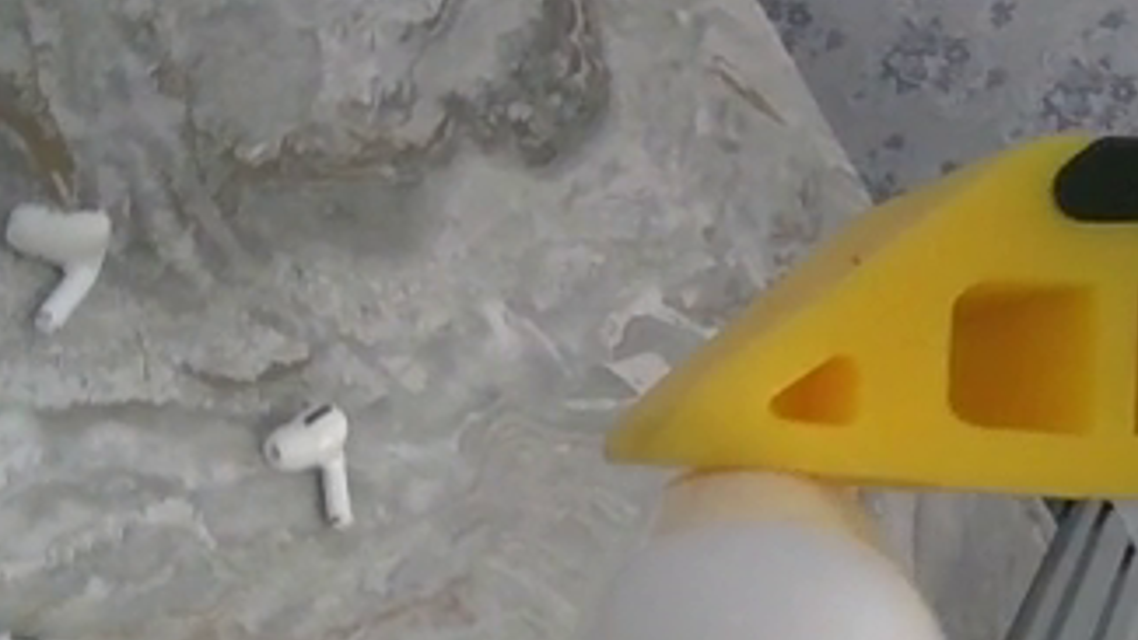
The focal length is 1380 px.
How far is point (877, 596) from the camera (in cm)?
7.3
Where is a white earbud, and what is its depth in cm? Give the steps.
Pixel: (50, 236)
Endpoints: (59, 211), (59, 326)
Apparent span = 326 − 211 = 115 px
Real span ≈ 2.8 cm
Distance = focal length × real span ÷ apparent span = 1380 × 2.8 ÷ 115 = 33.6 cm
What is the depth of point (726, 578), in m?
0.07
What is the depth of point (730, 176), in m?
0.59
